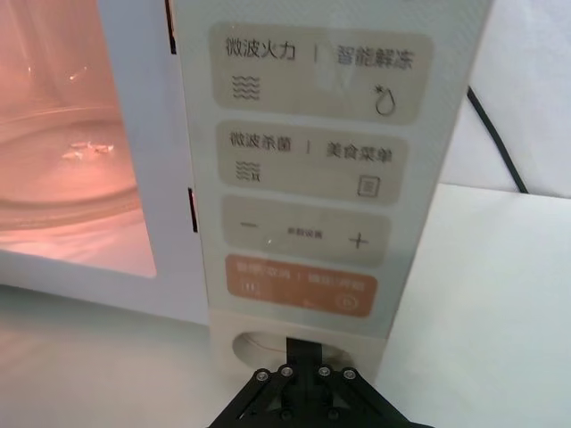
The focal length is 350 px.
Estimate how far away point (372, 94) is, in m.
0.094
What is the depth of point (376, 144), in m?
0.102
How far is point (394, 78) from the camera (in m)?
0.091
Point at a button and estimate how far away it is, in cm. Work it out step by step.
Location: (342, 236)
Endpoints: (223, 221), (387, 243)
Span in the image = √((387 - 223)² + (243 - 221)²) = 165 px
Actual span ≈ 5.9 cm
Depth = focal length · actual span / span in the image = 350 · 5.9 / 165 = 12.5 cm
